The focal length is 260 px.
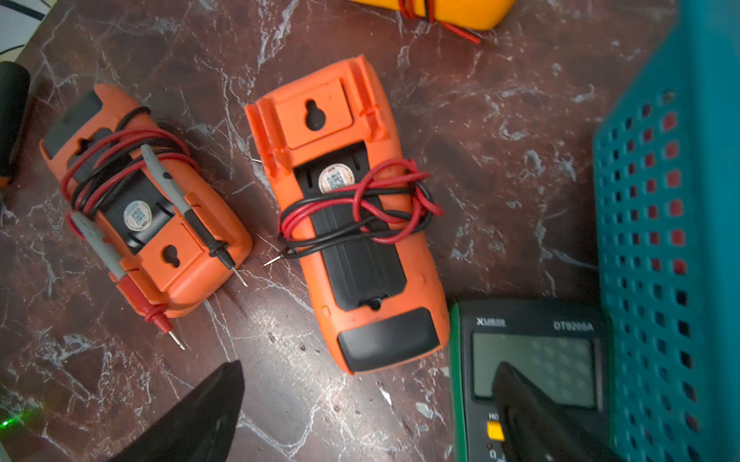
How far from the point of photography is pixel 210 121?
22.3 cm

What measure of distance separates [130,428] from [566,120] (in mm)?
406

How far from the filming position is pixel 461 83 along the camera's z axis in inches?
7.46

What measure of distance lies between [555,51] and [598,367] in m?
0.189

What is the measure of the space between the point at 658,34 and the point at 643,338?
18.4cm

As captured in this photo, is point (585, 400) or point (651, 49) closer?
point (585, 400)

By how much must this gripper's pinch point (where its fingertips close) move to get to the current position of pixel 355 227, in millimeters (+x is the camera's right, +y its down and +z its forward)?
(-5, -51, 46)

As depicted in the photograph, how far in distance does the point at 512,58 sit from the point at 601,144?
0.263 feet

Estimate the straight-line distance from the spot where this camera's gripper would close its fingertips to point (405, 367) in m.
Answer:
0.103

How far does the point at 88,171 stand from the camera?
18.2 cm

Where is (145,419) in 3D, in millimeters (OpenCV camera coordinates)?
(-182, 150, 217)

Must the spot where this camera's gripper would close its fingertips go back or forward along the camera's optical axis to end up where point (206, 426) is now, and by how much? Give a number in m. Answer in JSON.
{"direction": "back", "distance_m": 0.020}

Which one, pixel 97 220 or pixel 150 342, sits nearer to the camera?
pixel 97 220

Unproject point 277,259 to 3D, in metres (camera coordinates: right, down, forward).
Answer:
(-0.068, 0.023, 0.206)

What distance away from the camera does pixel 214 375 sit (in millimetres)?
85

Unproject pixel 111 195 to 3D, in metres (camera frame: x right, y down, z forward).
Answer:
(-0.180, -0.022, 0.186)

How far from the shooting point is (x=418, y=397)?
0.595 feet

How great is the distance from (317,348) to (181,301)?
0.101 metres

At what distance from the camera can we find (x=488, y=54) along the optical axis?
18.7 cm

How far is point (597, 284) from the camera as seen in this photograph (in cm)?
16.7

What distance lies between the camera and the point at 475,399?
5.98 inches

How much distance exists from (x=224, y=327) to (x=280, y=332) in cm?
4.8

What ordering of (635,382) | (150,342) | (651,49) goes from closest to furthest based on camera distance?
1. (635,382)
2. (651,49)
3. (150,342)

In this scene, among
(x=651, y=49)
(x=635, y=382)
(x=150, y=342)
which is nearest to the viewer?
(x=635, y=382)

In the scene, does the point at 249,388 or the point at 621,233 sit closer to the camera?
the point at 621,233

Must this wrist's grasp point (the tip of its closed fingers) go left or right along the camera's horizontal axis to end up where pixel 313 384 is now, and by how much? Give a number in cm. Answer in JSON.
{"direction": "left", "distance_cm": 3.8}

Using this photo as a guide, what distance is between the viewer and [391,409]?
184 mm
